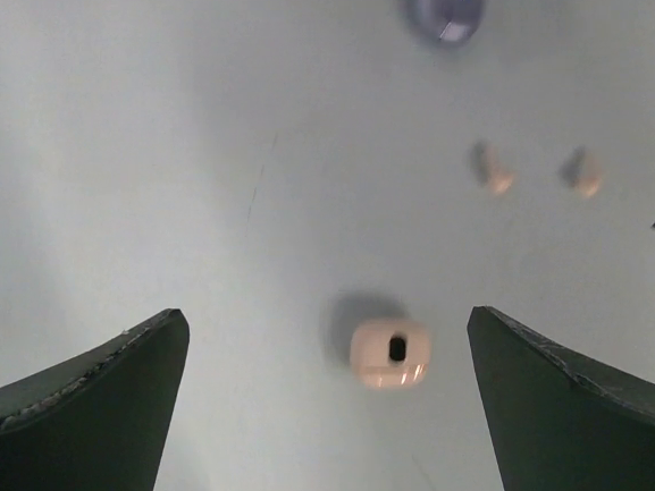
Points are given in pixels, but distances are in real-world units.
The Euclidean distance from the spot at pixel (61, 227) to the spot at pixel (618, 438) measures 28.5 centimeters.
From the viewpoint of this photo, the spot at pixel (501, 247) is 35.0 centimeters away.
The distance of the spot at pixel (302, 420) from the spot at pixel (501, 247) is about 18.4 centimeters.
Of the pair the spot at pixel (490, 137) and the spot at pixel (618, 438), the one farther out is the spot at pixel (490, 137).
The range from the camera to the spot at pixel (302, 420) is 32.2 centimeters.
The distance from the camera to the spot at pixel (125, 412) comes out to 11.2 centimeters.
